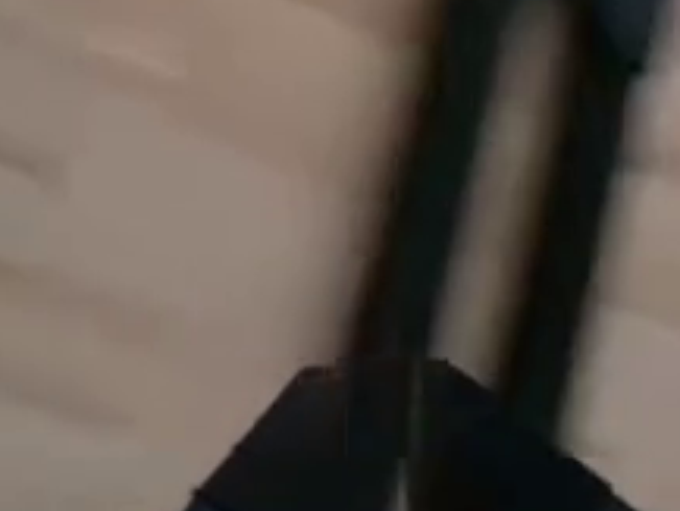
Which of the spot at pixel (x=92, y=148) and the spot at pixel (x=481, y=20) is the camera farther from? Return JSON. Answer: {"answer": "spot at pixel (x=481, y=20)"}
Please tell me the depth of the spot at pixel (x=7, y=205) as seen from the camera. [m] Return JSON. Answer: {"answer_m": 0.243}
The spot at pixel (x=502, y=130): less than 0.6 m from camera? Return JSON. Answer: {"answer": true}
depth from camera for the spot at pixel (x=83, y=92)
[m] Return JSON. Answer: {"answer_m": 0.253}
